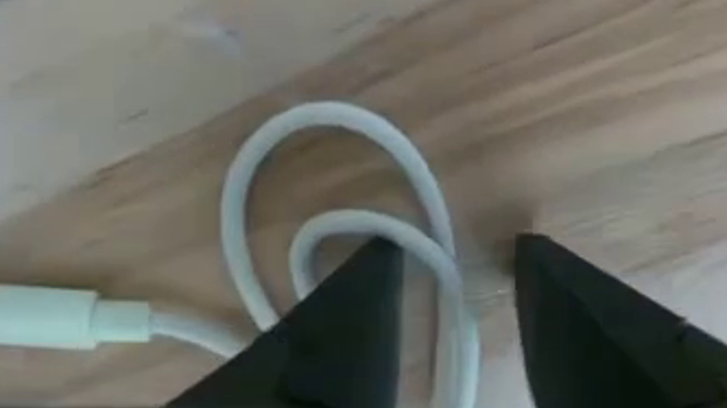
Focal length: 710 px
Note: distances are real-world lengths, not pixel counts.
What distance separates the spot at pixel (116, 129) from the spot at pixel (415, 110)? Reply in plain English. Roughly 4.3 cm in a straight line.
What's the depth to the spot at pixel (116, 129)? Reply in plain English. 10.1 cm from the camera.
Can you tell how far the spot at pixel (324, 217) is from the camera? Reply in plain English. Roughly 10.8 cm from the viewpoint.
